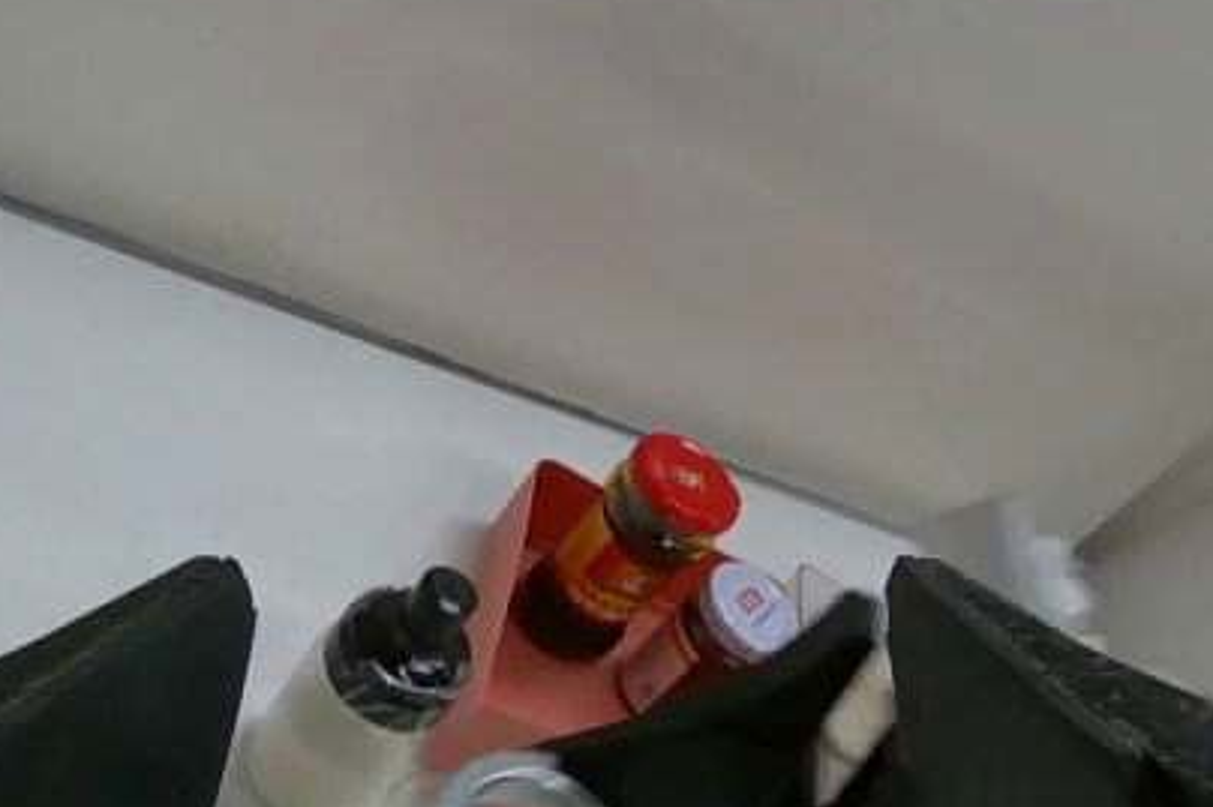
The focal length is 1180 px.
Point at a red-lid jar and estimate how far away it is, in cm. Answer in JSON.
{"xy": [668, 502], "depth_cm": 59.0}
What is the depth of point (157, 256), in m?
0.711
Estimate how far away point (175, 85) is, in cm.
65.1
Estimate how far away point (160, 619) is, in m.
0.119
